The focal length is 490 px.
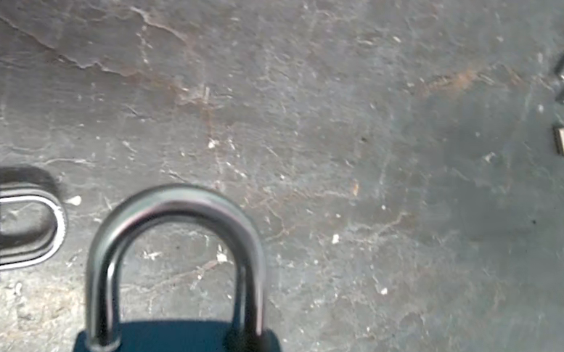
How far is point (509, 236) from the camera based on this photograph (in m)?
0.351

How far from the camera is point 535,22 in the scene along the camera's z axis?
0.991 feet

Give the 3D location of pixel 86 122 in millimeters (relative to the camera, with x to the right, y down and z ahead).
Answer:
(-68, -17, 159)

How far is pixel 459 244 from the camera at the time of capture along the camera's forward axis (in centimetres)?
31.9

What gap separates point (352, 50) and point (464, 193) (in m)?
0.123

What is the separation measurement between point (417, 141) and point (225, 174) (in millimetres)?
114

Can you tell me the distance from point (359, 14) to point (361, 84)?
3.0 centimetres

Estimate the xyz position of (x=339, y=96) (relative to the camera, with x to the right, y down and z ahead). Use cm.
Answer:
(2.3, -3.4, 22.8)

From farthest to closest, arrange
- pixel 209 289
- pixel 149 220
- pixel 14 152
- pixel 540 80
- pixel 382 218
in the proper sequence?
pixel 540 80 > pixel 382 218 > pixel 209 289 > pixel 14 152 > pixel 149 220

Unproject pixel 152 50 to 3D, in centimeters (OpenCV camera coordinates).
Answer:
(-4.6, -4.2, 16.6)

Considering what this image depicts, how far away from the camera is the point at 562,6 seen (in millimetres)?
313

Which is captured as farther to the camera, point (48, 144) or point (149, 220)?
point (48, 144)

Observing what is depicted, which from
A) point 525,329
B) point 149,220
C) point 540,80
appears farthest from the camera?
point 525,329

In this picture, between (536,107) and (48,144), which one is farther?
(536,107)

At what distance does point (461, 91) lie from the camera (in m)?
0.280

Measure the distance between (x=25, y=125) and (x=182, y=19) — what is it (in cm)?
6.6

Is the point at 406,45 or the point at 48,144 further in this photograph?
the point at 406,45

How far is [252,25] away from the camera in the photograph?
18.9 centimetres

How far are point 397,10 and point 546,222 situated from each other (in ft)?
0.671

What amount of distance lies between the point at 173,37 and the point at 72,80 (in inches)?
1.57

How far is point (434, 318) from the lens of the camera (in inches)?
12.83

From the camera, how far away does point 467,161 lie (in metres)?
0.301

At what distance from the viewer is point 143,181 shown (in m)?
0.179
